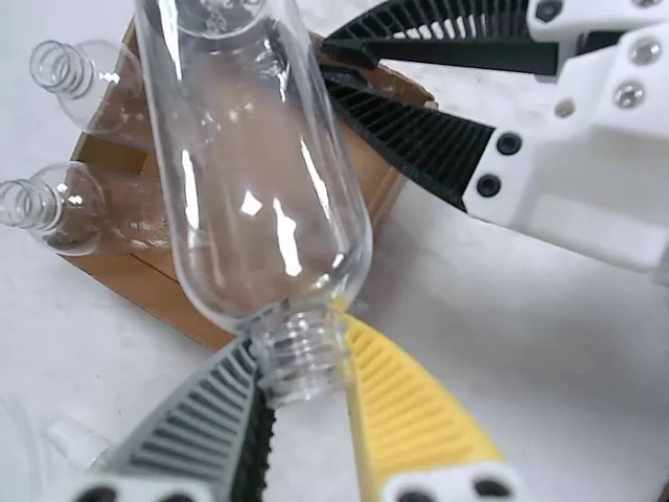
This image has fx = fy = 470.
Is the spot at pixel [468, 218] nearer to the camera than the held bottle @ [261, 189], or the other way round?
Answer: the held bottle @ [261, 189]
Roughly how far is the spot at pixel [560, 60] from the held bottle @ [261, 189] in the actual scene?
Answer: around 7.9 cm
In this image, which is closer: the spot at pixel [228, 18] or the spot at pixel [433, 351]?
Answer: the spot at pixel [228, 18]
Judging from the image, how far is the spot at pixel [433, 351] from the spot at pixel [76, 384]?
Answer: around 24.1 cm
Please compute the straight-line distance between the spot at pixel [228, 18] and the spot at pixel [516, 204].
Answer: around 8.9 cm
Straight-line distance, the spot at pixel [522, 370] to the spot at pixel [468, 218]?
Answer: around 8.7 cm
In terms of depth, which comes first from the camera: the spot at pixel [76, 384] or the spot at pixel [516, 204]?
Answer: the spot at pixel [516, 204]
